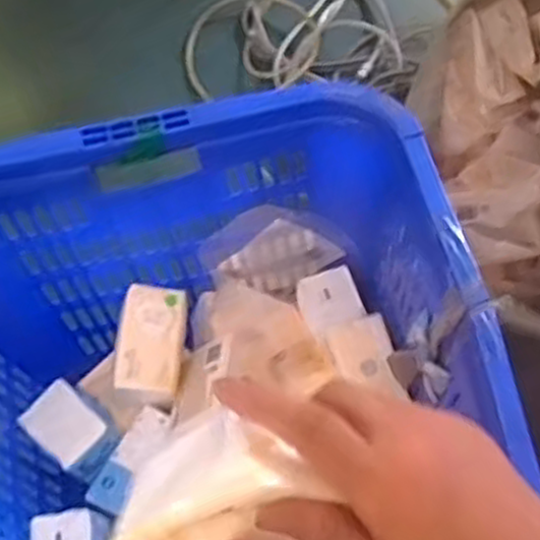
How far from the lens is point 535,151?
911 mm

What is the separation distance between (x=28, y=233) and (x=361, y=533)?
588mm

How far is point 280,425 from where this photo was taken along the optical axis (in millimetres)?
307

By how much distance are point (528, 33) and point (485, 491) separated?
2.434 ft

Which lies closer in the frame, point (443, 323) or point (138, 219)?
point (443, 323)

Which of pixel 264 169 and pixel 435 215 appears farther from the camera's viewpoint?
pixel 264 169

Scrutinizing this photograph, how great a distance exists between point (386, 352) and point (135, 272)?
0.959ft

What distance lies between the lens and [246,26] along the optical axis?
6.198 ft

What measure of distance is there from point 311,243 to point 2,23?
1418 mm

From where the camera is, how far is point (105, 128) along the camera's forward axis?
75.1 centimetres

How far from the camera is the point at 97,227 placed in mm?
831

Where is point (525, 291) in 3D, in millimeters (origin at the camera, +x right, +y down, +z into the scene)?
(306, 25, 907)

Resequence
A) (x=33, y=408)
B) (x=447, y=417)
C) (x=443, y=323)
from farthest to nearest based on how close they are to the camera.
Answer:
(x=33, y=408) → (x=443, y=323) → (x=447, y=417)

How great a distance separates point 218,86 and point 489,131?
1003mm

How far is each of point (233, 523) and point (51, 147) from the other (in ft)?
1.677

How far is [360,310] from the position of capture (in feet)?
2.961

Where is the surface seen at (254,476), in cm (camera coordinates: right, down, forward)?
(-0.6, 8.1, 30.1)

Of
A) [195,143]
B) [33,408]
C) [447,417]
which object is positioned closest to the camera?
[447,417]

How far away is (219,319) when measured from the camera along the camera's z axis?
919 millimetres

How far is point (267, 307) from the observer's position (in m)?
0.927

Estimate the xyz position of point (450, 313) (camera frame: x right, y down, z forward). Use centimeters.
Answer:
(15.6, 3.8, 65.8)

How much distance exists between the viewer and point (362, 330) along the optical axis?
0.838m
